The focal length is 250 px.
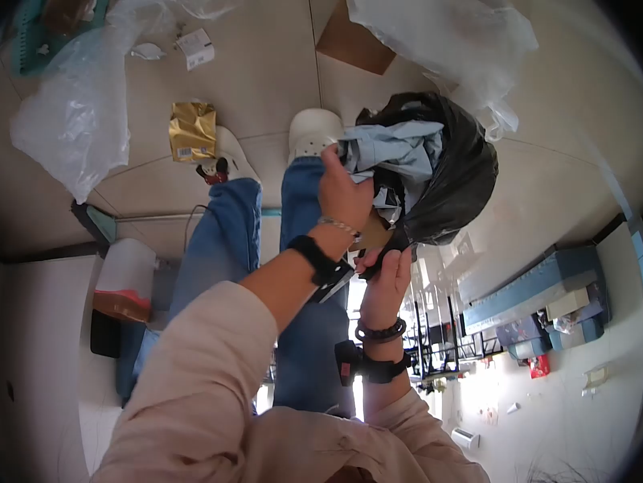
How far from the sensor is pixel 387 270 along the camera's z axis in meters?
0.288

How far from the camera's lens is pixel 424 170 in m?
0.316

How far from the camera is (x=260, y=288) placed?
26.0 cm

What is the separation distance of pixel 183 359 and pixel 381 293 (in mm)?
227

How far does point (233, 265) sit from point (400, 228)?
0.310m

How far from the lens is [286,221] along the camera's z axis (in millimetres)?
527

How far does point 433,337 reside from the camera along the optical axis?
133.25 inches

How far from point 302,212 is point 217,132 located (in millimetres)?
253

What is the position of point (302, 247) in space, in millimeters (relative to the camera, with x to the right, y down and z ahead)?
(-21, 7, 280)

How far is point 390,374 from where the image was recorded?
0.285 meters

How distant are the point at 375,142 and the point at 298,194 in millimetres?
280

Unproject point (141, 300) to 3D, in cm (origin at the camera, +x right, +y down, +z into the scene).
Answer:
(-71.9, 23.3, 77.3)

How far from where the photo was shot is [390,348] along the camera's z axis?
0.285 metres

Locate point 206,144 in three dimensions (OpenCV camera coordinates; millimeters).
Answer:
(-227, -195, 427)

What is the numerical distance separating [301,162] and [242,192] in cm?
14.3

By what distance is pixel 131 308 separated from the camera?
2.375ft

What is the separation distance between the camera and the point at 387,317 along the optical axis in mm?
285

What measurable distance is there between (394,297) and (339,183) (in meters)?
0.155
